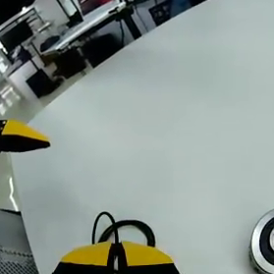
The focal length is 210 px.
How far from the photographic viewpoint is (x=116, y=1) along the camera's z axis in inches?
20.78

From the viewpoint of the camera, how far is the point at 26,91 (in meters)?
3.37

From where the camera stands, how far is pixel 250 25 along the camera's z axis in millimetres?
345

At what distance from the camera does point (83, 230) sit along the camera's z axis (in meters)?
0.17

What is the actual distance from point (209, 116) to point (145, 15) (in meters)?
1.99

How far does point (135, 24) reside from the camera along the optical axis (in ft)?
2.37

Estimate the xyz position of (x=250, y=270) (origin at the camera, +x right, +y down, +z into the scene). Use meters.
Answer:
(0.071, 0.080, 0.093)

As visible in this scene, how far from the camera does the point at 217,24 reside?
16.38 inches

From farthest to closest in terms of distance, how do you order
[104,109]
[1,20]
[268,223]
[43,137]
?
1. [1,20]
2. [104,109]
3. [43,137]
4. [268,223]

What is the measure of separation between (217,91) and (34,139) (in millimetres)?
206

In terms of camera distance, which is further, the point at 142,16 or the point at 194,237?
the point at 142,16

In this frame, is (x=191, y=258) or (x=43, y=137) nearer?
(x=191, y=258)

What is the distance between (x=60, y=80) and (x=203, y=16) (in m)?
3.50

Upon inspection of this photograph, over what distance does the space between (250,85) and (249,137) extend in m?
0.09

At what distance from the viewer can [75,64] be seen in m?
3.27

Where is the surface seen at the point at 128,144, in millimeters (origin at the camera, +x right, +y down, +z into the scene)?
(-10, 9, 230)

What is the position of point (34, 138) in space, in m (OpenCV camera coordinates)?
(-0.091, 0.002, 0.170)

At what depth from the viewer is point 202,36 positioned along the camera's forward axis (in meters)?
0.38

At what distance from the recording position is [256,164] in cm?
14.5

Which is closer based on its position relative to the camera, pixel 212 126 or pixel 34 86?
pixel 212 126

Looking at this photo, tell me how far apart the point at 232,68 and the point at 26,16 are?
586.4 centimetres

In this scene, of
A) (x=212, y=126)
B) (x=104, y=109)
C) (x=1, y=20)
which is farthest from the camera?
(x=1, y=20)

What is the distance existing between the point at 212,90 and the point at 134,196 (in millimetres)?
158
